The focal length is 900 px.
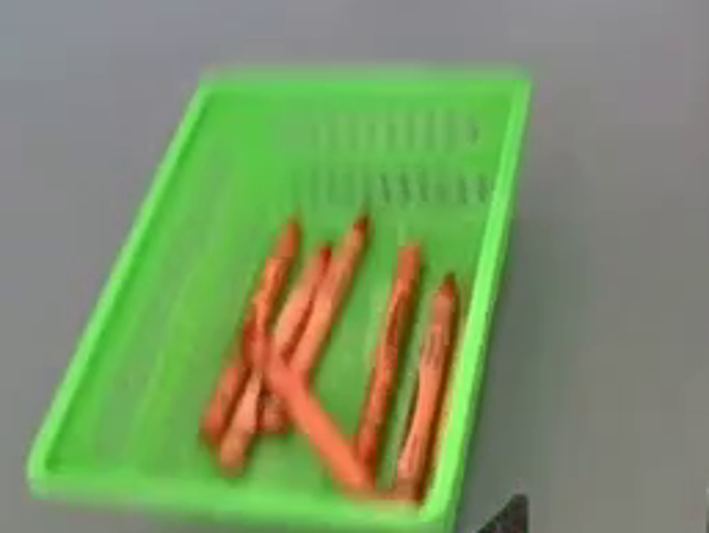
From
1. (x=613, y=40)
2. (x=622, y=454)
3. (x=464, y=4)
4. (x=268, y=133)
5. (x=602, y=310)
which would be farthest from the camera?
(x=464, y=4)

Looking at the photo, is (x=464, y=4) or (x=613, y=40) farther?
(x=464, y=4)

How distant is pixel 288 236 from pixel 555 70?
0.130 metres

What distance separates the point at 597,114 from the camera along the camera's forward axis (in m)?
0.346

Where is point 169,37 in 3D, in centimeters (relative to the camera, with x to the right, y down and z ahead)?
(-8.1, -10.2, 43.9)

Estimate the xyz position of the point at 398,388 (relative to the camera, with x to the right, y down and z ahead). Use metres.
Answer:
(0.015, 0.040, 0.292)

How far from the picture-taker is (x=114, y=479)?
0.228 m

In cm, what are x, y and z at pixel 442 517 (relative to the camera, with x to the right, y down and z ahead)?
(2.0, 5.8, 20.2)

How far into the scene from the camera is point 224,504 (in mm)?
216

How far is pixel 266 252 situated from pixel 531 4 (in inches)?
6.48

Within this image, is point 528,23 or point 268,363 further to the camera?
point 528,23

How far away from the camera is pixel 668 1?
0.374 metres

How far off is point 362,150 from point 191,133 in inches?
2.19

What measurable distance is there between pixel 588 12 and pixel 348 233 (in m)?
0.149

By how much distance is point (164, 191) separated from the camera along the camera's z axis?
29.1 centimetres

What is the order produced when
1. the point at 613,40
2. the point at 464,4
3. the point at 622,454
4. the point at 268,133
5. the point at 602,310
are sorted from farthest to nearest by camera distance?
the point at 464,4 → the point at 613,40 → the point at 268,133 → the point at 602,310 → the point at 622,454

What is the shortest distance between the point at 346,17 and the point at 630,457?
0.247 metres

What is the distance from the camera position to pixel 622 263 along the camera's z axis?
30.1 cm

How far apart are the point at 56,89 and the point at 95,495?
0.836ft

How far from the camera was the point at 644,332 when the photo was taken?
11.11 inches

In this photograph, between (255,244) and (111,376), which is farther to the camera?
(255,244)

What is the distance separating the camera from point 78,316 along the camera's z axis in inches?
13.79

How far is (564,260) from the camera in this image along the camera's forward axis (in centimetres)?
30.8
